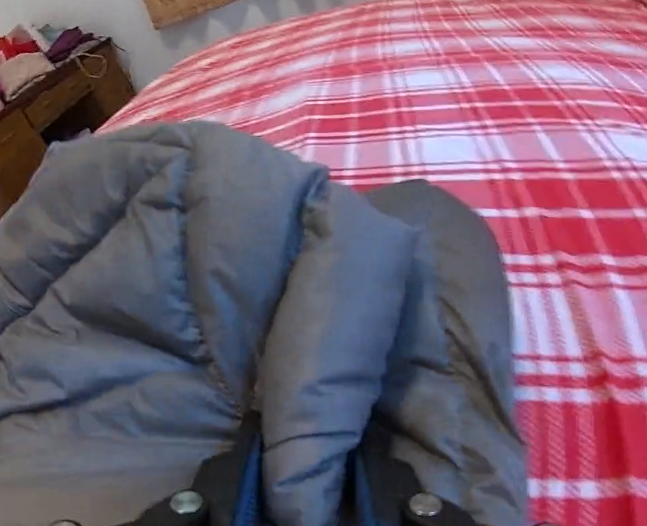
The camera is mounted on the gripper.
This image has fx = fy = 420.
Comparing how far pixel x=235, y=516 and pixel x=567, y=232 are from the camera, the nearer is pixel x=235, y=516.
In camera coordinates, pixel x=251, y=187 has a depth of 5.4 inches.
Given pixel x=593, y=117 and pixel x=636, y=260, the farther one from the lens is pixel x=593, y=117.
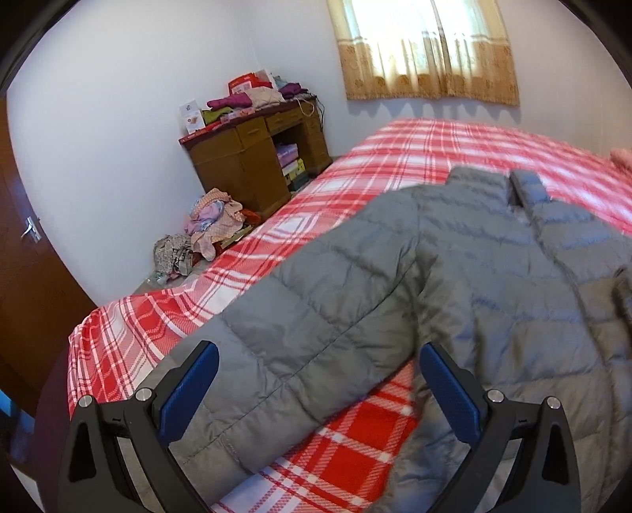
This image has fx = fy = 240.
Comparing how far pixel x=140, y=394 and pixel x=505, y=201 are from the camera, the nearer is pixel x=140, y=394.
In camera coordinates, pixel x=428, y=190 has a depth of 12.5 inches.
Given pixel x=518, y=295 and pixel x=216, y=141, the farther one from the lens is pixel x=216, y=141.
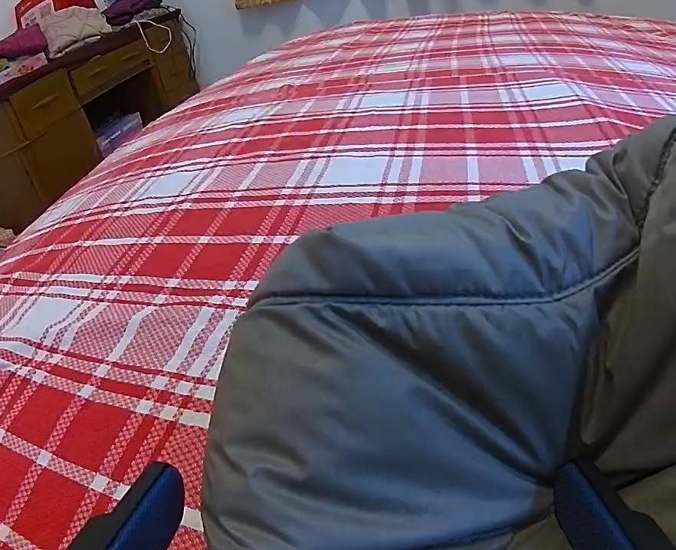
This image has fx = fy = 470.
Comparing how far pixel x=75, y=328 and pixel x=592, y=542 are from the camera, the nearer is pixel x=592, y=542.
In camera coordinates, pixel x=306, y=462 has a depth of 3.7 inches.
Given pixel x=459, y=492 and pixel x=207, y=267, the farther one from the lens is pixel x=207, y=267.
